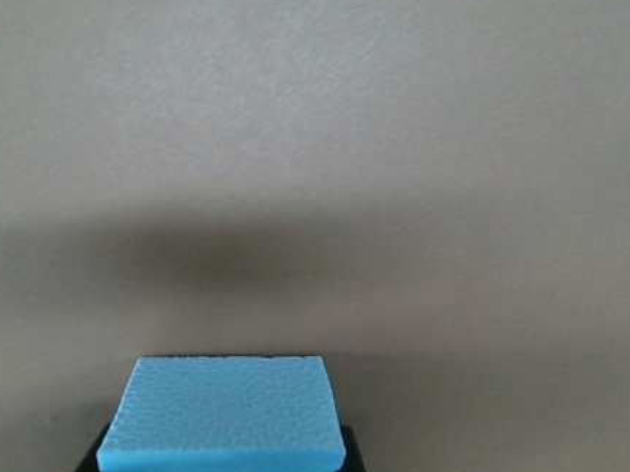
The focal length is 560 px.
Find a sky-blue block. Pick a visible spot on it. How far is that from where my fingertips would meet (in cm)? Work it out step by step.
Where the fingertips would meet: pixel (227, 453), depth: about 16.4 cm
Sky-blue block: pixel (220, 455), depth: about 12.9 cm
Forward = object depth - fingertip depth = 12.9 - 16.4 = -3.5 cm
Right of the fingertips: about 0.1 cm
Down from the fingertips: about -1.3 cm
Distance = sqrt(forward^2 + right^2 + down^2) = sqrt((-3.5)^2 + 0.1^2 + (-1.3)^2) = 3.7 cm
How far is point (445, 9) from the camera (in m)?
0.16
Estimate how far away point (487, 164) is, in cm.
16.9
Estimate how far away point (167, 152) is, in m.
0.16
